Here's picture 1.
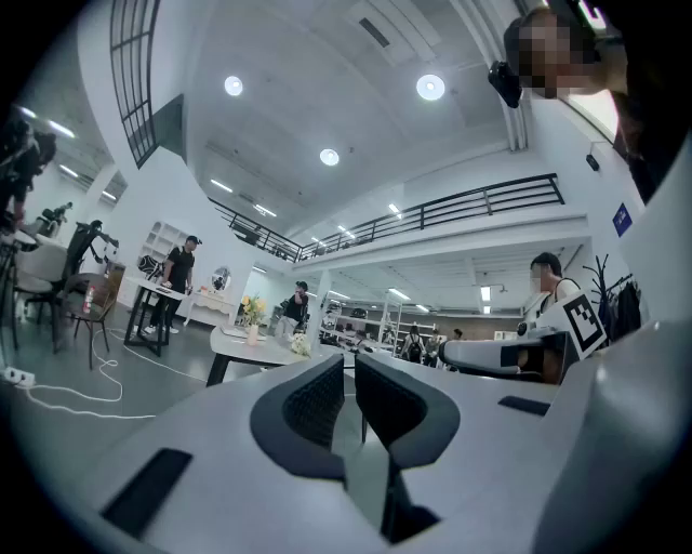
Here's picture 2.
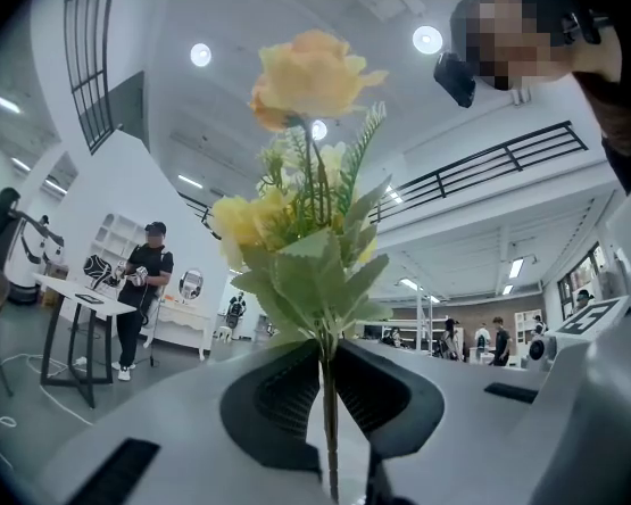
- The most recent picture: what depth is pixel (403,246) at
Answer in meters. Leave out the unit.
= 2.6
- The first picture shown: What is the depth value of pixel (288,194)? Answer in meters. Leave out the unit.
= 6.5
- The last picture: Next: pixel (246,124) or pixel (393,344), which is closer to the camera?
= pixel (393,344)
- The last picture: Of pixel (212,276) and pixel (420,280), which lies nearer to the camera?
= pixel (212,276)
